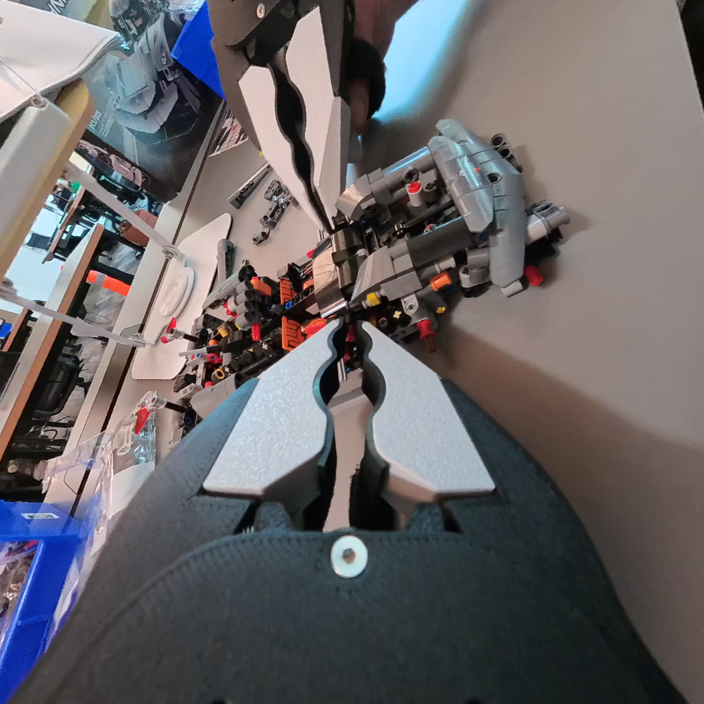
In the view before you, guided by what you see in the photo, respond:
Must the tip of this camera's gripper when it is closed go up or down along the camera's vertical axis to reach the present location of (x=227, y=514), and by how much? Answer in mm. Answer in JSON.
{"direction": "down", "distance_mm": 48}

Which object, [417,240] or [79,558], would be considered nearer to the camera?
[417,240]

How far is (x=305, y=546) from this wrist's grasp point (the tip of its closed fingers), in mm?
113

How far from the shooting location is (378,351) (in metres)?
0.107

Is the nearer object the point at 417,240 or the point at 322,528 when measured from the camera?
the point at 417,240

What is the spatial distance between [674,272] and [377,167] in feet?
0.647

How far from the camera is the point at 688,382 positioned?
9.7 cm

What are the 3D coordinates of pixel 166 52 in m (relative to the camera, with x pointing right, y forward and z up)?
(-0.346, 0.549, 0.556)

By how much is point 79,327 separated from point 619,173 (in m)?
0.456

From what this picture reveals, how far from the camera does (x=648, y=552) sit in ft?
0.297

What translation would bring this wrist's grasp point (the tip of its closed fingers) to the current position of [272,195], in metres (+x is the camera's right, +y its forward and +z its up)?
(-0.084, 0.163, 0.152)

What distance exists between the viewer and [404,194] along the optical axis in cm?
15.3

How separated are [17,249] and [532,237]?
0.392m

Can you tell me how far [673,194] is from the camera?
0.115 meters

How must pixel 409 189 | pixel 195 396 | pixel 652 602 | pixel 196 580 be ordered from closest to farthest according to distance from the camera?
pixel 196 580, pixel 652 602, pixel 409 189, pixel 195 396

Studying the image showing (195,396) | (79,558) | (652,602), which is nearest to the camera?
(652,602)

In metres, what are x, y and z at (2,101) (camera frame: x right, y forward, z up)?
(-0.305, 0.257, 0.218)

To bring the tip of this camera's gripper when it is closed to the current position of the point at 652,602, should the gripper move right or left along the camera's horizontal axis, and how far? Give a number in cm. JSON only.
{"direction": "right", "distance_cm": 8.8}

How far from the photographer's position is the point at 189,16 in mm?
523

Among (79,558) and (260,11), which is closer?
(260,11)

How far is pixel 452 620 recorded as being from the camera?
4.2 cm

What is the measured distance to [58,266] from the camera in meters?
4.931

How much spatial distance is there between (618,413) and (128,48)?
2.731 ft

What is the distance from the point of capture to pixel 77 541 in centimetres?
28.7

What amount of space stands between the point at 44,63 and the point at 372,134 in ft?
1.103

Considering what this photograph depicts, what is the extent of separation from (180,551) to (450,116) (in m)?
0.265

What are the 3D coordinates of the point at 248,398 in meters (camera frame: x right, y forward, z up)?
(-0.031, 0.087, -0.014)
